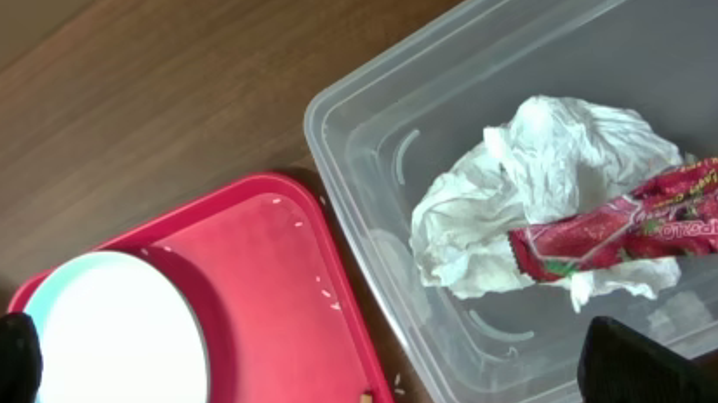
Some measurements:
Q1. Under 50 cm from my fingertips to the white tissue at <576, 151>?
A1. Yes.

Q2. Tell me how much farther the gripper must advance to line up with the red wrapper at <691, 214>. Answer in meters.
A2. 0.179 m.

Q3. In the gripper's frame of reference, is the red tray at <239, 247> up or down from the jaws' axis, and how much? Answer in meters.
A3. The up/down offset of the red tray at <239, 247> from the tool axis, in the gripper frame, is 0.178 m down.

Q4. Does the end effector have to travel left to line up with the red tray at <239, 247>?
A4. Yes.

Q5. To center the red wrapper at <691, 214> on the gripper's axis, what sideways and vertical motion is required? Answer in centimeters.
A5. The sideways and vertical offset from the gripper's axis to the red wrapper at <691, 214> is 19.9 cm right and 8.8 cm down.

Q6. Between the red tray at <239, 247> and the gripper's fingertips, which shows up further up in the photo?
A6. The red tray at <239, 247> is further up in the photo.

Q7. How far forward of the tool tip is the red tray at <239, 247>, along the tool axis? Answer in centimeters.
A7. Looks like 27.3 cm.

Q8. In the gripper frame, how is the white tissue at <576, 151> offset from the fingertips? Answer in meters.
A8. Move the gripper 0.150 m right, 0.070 m down and 0.215 m forward.

